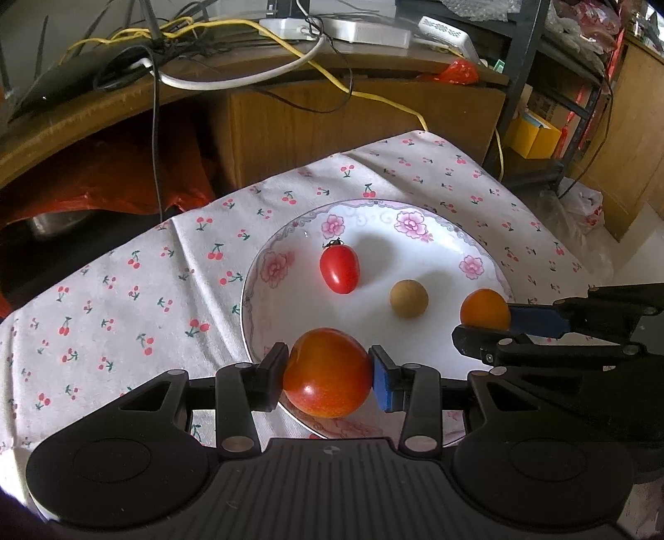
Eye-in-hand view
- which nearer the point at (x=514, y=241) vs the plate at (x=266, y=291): the plate at (x=266, y=291)
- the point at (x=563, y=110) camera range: 0.722 m
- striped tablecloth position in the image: not in view
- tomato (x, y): (x=328, y=370)
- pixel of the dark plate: can't see any dark plate
